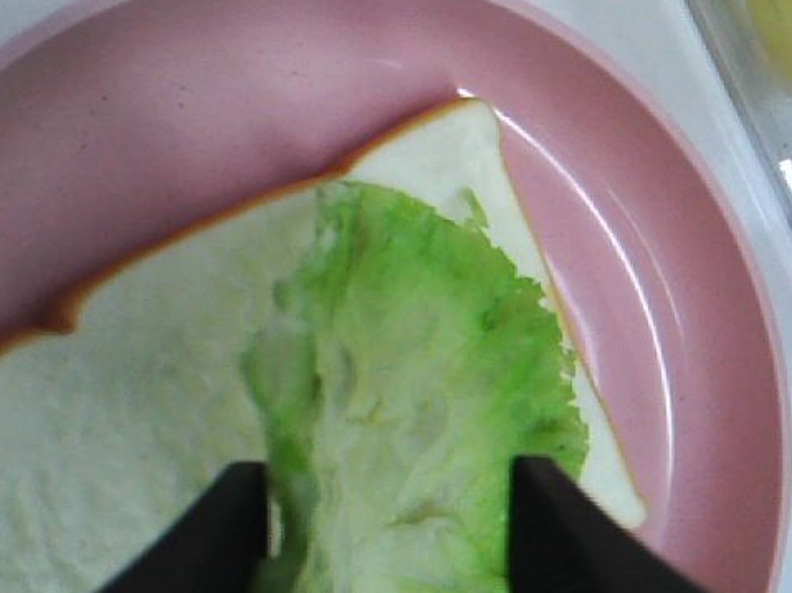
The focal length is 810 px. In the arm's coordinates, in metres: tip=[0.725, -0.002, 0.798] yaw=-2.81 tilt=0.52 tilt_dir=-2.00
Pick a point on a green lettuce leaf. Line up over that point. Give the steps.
Green lettuce leaf: pixel (405, 440)
Where the gripper would land: (306, 466)
Gap right in the picture: about 0.021 m
Gap up in the picture: about 0.003 m
Picture right, in the arm's axes = (cos(yaw), sin(yaw)) = (cos(-2.81), sin(-2.81)) = (-0.946, -0.326)
Picture up, in the arm's axes = (-sin(yaw), cos(yaw)) = (0.326, -0.946)
Move = gap right * picture right + gap up * picture up = 0.021 * (-0.946, -0.326) + 0.003 * (0.326, -0.946) = (-0.019, -0.010) m
Target = tip + move = (0.725, -0.002) + (-0.019, -0.010) = (0.706, -0.012) m
Length of the move = sqrt((-0.019)^2 + (-0.010)^2) = 0.021 m
Lined up before moving (within 0.02 m)? 0.021 >= 0.02, so no
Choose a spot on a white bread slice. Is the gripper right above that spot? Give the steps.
White bread slice: pixel (109, 422)
Where the gripper would land: (306, 466)
Gap right in the picture: about -0.036 m
Gap up in the picture: about 0.009 m
Picture right, in the arm's axes = (cos(yaw), sin(yaw)) = (cos(-2.81), sin(-2.81)) = (-0.946, -0.326)
Picture up, in the arm's axes = (-sin(yaw), cos(yaw)) = (0.326, -0.946)
Move = gap right * picture right + gap up * picture up = -0.036 * (-0.946, -0.326) + 0.009 * (0.326, -0.946) = (0.037, 0.003) m
Target = tip + move = (0.725, -0.002) + (0.037, 0.003) = (0.762, 0.001) m
Length of the move = sqrt(0.037^2 + 0.003^2) = 0.037 m
Lined up (within 0.02 m)? 0.037 >= 0.02, so no
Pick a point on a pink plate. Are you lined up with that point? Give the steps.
Pink plate: pixel (192, 108)
Where the gripper would land: (306, 466)
Gap right in the picture: about -0.019 m
Gap up in the picture: about 0.071 m
Picture right, in the arm's axes = (cos(yaw), sin(yaw)) = (cos(-2.81), sin(-2.81)) = (-0.946, -0.326)
Picture up, in the arm's axes = (-sin(yaw), cos(yaw)) = (0.326, -0.946)
Move = gap right * picture right + gap up * picture up = -0.019 * (-0.946, -0.326) + 0.071 * (0.326, -0.946) = (0.041, -0.061) m
Target = tip + move = (0.725, -0.002) + (0.041, -0.061) = (0.766, -0.063) m
Length of the move = sqrt(0.041^2 + (-0.061)^2) = 0.073 m
Lined up (within 0.02 m)? 0.073 >= 0.02, so no
